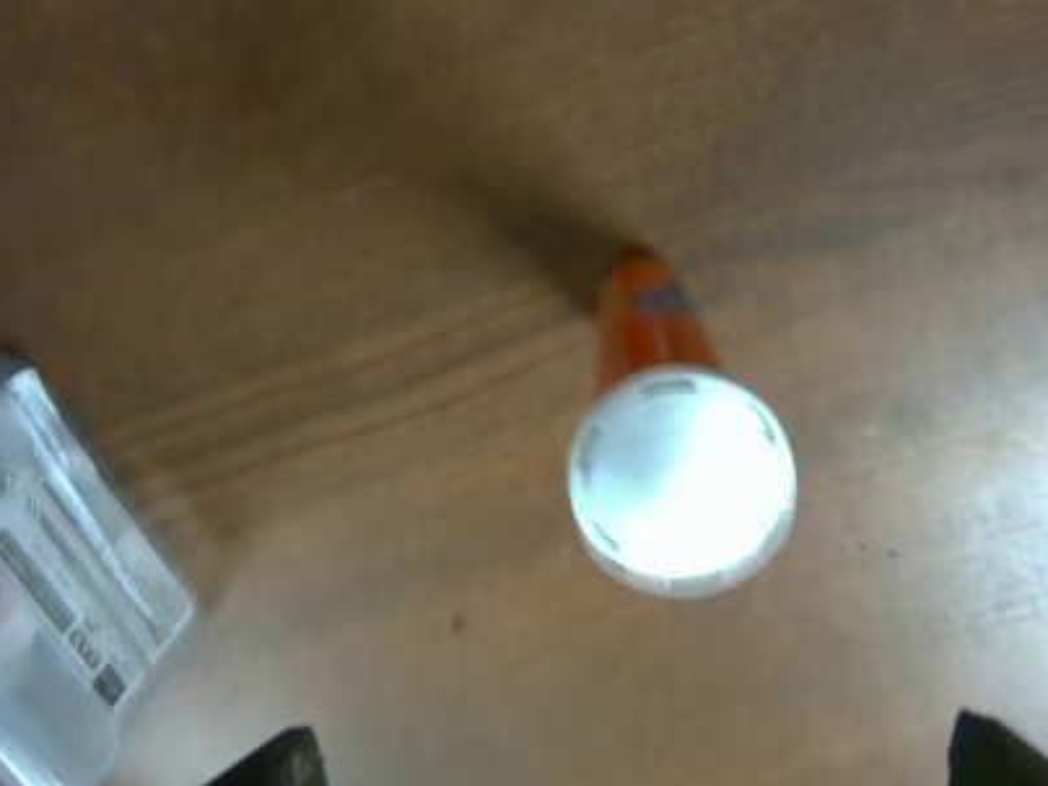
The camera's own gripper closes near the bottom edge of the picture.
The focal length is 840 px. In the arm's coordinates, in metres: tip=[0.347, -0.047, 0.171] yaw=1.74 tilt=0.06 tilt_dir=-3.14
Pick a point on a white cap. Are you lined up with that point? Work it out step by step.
White cap: at (683, 468)
Where the gripper would land: (603, 581)
Offset right in the image ≈ 0.013 m
Offset up in the image ≈ 0.020 m
Image right, in the arm's axes = (cos(yaw), sin(yaw)) = (cos(1.74), sin(1.74)) = (-0.168, 0.986)
Image up, in the arm's axes = (-sin(yaw), cos(yaw)) = (-0.986, -0.168)
Move = offset right · image right + offset up · image up = 0.013 · (-0.168, 0.986) + 0.020 · (-0.986, -0.168) = (-0.022, 0.009) m
Target = tip + move = (0.347, -0.047) + (-0.022, 0.009) = (0.325, -0.038) m
Length of the move = √((-0.022)² + 0.009²) = 0.024 m
Lined up (within 0.02 m)? 0.024 ≥ 0.02, so no
